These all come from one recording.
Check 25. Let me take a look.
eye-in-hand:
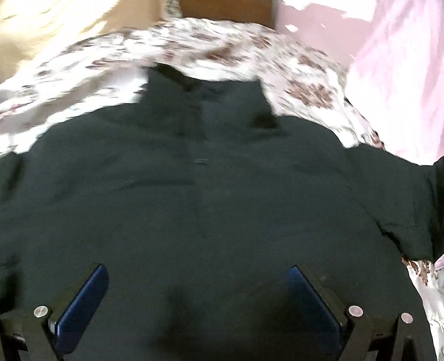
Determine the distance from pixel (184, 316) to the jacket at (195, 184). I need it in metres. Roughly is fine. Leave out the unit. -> 0.15
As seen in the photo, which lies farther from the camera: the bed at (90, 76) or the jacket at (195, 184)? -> bed
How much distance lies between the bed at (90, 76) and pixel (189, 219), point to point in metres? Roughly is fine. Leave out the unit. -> 0.40
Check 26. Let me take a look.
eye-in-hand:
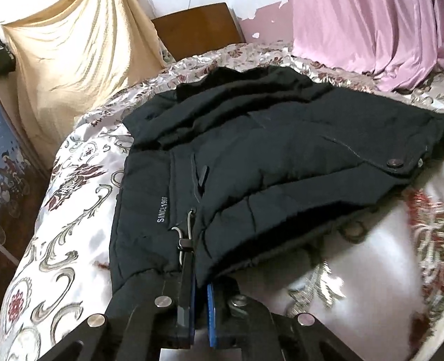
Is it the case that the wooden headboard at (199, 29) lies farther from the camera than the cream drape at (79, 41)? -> Yep.
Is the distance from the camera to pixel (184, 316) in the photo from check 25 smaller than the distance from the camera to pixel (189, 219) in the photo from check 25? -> Yep.
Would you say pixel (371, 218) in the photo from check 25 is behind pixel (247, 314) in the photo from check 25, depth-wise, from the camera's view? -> Yep.
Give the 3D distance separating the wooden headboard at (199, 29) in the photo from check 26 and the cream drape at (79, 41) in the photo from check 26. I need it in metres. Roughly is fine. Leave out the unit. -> 1.01
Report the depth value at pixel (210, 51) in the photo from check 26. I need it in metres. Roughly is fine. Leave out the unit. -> 1.68
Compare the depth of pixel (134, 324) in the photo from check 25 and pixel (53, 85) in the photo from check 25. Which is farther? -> pixel (53, 85) in the photo from check 25
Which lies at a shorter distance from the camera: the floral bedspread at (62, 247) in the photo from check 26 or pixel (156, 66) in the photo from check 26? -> floral bedspread at (62, 247) in the photo from check 26
